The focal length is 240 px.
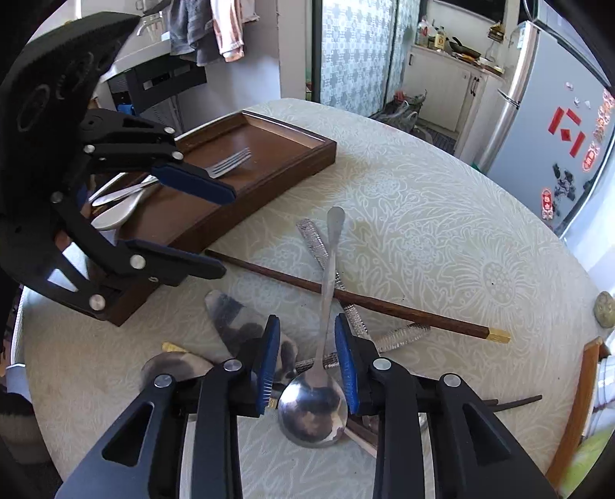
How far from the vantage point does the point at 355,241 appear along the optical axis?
0.628 feet

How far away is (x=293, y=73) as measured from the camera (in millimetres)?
578

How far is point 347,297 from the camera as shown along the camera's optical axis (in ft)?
0.492

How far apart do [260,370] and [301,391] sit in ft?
0.160

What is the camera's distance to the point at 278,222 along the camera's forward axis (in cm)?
20.2

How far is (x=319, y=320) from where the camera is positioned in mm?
152

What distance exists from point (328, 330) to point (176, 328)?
0.109 metres

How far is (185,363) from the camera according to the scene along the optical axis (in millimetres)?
117

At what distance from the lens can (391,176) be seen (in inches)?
9.64

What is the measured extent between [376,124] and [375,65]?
118.4 centimetres

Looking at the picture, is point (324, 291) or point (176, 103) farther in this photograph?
point (176, 103)

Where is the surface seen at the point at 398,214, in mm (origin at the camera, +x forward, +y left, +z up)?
(210, -87, 42)

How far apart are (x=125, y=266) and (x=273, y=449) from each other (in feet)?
0.418

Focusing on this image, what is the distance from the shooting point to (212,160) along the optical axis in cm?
24.6

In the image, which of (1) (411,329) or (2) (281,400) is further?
(1) (411,329)

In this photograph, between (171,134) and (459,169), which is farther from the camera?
(459,169)

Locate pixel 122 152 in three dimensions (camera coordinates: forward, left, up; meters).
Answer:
(0.096, 0.108, 0.062)
